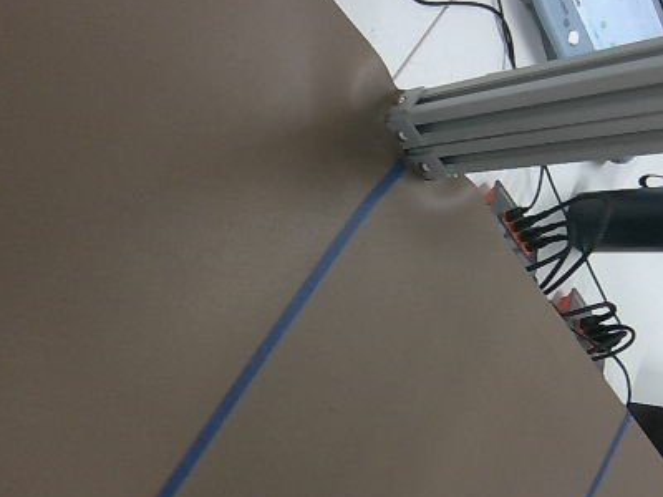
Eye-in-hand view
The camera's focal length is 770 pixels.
- Range to the spot at (55,111)? Use a full sentence.
- In camera coordinates, the spot at (55,111) has a depth of 0.424 m.
- Estimate, in the real 3D scene, the distance from the spot at (401,284) to the spot at (179,53). Use a full sentence.
- A straight line from the spot at (401,284) to the spot at (179,53) would be 0.232 m long.
- If I drew a straight line from the spot at (85,0) to the spot at (55,111), how long would it be? Use a full sentence.
- In the real scene, the spot at (85,0) and the spot at (55,111) are separated by 0.065 m, point to point.
- What is the distance between the spot at (544,135) and the spot at (9,91), measured point to point? Use a full sentence.
- As the crow flies, the spot at (544,135) to the spot at (9,91) is 0.311 m.
- Estimate depth: the spot at (9,91). Use a full sentence.
- Seen from the camera, the spot at (9,91) lies at a depth of 0.410 m.
- Need depth of the spot at (544,135) from the camera. Use a full sentence.
- Measured from the camera, the spot at (544,135) is 0.484 m away.
- Say the depth of the spot at (401,284). Use a full sentence.
- Measured from the camera, the spot at (401,284) is 0.581 m away.
- Along the viewing direction, how far away is the spot at (179,53)? Use a full sentence.
- The distance between the lens and the spot at (179,53) is 0.469 m.
